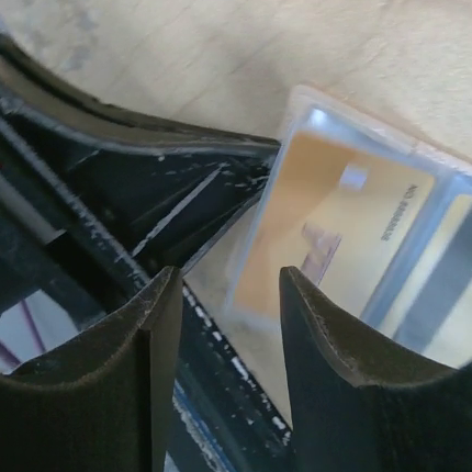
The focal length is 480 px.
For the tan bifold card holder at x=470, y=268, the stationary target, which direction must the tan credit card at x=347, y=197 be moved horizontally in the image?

right

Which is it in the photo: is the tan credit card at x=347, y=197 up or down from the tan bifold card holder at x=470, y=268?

up

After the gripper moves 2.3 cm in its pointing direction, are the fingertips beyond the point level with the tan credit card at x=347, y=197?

no

